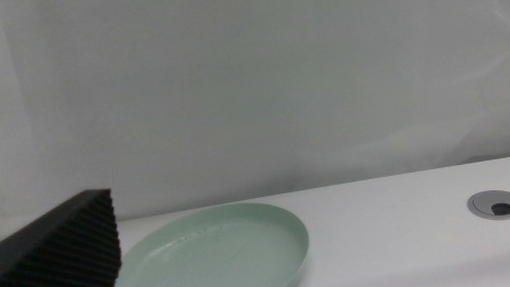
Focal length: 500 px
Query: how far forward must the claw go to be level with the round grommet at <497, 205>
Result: 34.2 cm ahead.
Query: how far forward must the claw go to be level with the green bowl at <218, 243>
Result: 32.8 cm ahead.
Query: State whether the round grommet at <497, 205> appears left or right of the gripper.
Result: Right for the round grommet at <497, 205>.
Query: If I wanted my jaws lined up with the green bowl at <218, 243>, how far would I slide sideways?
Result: Just about 9.6 cm left.
